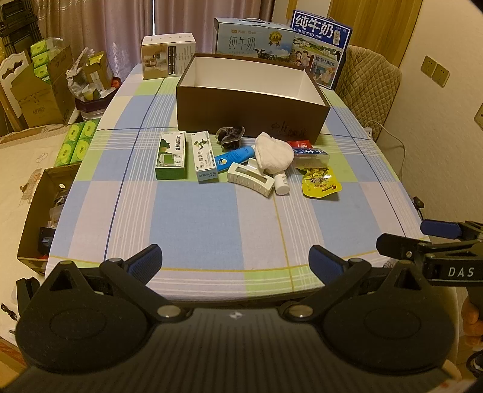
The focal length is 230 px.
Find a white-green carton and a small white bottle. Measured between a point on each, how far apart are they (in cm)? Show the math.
White-green carton: pixel (204, 157), depth ≈ 42.0 cm
Small white bottle: pixel (281, 183), depth ≈ 41.0 cm
Gap across the image ≈ 15.0 cm
Depth gap = 42.0 − 41.0 = 1.0 cm
Distance = √(gap across the image² + depth gap²) = √(15.0² + 1.0²) = 15.0 cm
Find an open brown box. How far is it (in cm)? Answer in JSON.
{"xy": [251, 112], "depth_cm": 47.2}
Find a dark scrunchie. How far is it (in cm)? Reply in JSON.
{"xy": [230, 137], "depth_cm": 46.2}
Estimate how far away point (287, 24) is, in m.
1.022
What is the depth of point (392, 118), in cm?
95.9
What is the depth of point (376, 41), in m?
0.717
